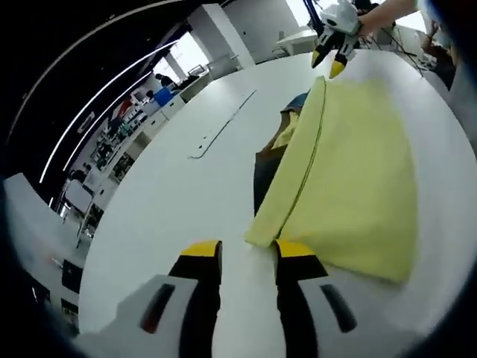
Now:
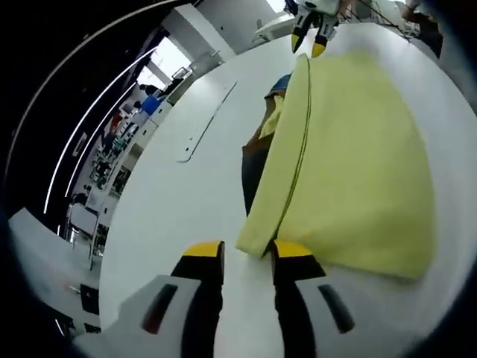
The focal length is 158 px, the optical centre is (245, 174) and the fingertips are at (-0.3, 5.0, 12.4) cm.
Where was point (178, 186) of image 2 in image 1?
[187, 180]
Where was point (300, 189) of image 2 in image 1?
[305, 198]
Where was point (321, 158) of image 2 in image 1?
[326, 173]
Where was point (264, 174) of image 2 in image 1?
[274, 180]
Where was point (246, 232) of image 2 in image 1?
[253, 229]
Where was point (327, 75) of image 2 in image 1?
[341, 101]
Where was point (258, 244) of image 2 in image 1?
[263, 240]
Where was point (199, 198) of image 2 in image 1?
[208, 194]
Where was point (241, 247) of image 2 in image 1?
[248, 240]
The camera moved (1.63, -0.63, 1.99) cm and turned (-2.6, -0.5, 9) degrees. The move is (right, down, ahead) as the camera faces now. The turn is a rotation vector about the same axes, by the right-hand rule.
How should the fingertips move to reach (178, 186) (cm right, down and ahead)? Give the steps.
Same point in image 1: (187, 180)
Lens distortion: too large to triangulate
Depth ≈ 28.0 cm
Right of the camera ≈ -12.8 cm
Down from the camera ≈ 2.1 cm
From the fingertips = (right, down, depth) - fingertips = (-12.8, 2.1, 28.0) - (-0.3, 5.0, 12.4) = (-12.5, -2.9, 15.6) cm
Between the fingers? no
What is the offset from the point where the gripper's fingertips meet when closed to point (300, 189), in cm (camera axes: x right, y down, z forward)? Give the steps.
Same point in image 1: (305, 198)
Lens distortion: small
Corrected for the turn = (305, 198) rotated by (2.6, 0.5, -9) degrees = (309, 181)
Parallax in x = 309 - 300 = 9 px, too small to triangulate
Depth ≈ 13.9 cm
Right of the camera ≈ 5.1 cm
Down from the camera ≈ 1.4 cm
From the fingertips = (right, down, depth) - fingertips = (5.1, 1.4, 13.9) - (-0.3, 5.0, 12.4) = (5.4, -3.6, 1.5) cm
Between the fingers? no
